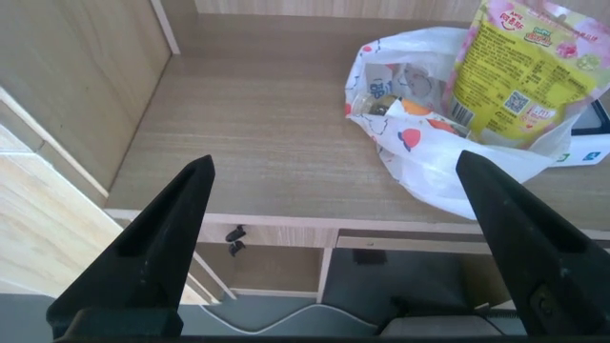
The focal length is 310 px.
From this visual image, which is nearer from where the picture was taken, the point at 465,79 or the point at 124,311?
the point at 124,311

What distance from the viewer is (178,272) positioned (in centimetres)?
9.6

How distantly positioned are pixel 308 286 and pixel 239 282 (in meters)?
0.207

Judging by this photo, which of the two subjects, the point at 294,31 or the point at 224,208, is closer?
the point at 224,208

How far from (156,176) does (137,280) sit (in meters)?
0.401

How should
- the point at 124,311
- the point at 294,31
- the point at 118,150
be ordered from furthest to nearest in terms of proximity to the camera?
the point at 294,31 → the point at 118,150 → the point at 124,311

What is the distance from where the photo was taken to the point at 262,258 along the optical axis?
97.7 centimetres

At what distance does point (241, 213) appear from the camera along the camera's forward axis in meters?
0.406

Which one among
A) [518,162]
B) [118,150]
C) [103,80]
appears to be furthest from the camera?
[118,150]

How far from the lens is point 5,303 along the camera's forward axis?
1046 mm

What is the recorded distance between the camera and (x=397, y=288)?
105.5 cm

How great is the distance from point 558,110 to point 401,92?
0.208 meters

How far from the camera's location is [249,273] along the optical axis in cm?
95.2

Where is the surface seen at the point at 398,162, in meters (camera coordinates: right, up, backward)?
(0.119, 0.021, -0.409)

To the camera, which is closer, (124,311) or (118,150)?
(124,311)

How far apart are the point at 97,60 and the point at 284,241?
1.210 feet

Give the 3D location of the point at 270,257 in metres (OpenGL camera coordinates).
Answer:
(-0.117, -0.249, -0.980)

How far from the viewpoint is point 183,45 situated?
59.4 cm

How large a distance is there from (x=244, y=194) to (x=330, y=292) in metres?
0.732

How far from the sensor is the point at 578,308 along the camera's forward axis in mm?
71

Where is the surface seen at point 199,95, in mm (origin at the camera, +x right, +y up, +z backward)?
(-183, 140, -526)

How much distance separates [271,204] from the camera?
0.415m

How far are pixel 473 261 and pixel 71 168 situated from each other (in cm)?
110.7
